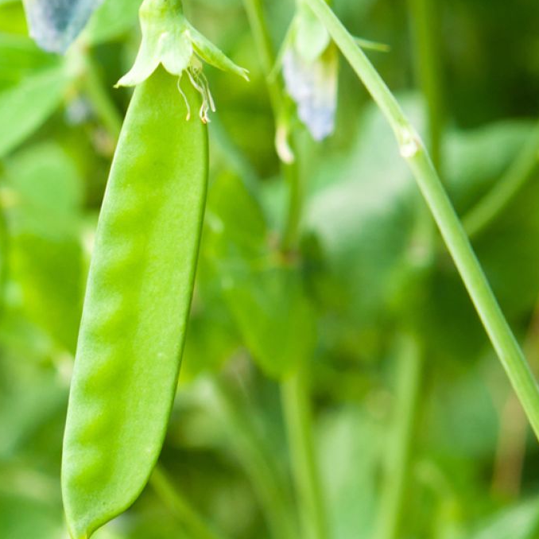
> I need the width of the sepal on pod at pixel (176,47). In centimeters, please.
1.9 centimetres
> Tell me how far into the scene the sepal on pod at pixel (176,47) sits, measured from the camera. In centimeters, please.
24.4 centimetres
